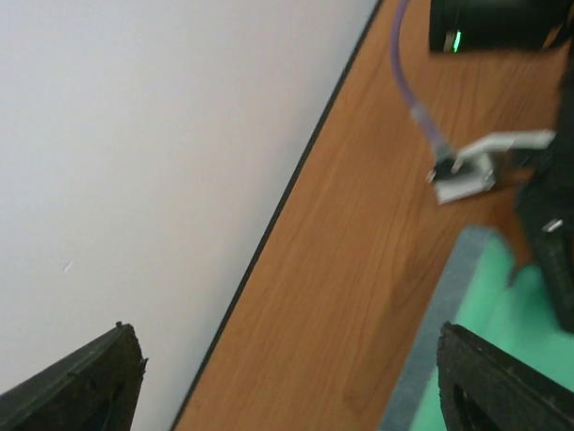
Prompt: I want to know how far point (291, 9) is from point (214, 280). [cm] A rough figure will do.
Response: ~35 cm

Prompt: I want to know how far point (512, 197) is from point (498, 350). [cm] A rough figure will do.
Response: ~25 cm

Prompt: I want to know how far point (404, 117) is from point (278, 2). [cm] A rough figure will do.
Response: ~21 cm

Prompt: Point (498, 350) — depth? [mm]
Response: Approximately 76 mm.

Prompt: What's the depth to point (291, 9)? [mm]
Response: Around 448 mm.

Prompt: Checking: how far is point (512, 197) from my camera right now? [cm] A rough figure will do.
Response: Close to 28 cm.

